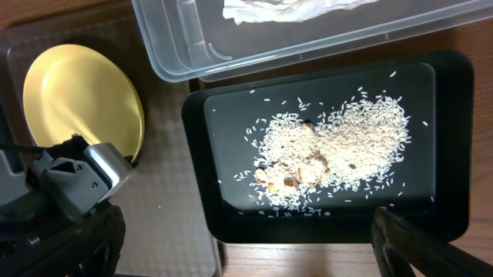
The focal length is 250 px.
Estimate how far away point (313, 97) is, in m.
0.28
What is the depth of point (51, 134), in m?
0.35
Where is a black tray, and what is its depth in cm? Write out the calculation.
Position in the image: (432, 81)
Endpoints: (191, 151), (470, 145)
Size in pixels = √((470 − 191)² + (151 − 145)²) = 279 px
Actual size ≈ 27.9 cm
Depth = focal length × actual size / size in pixels = 250 × 27.9 / 279 = 25.0 cm
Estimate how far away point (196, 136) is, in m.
0.30
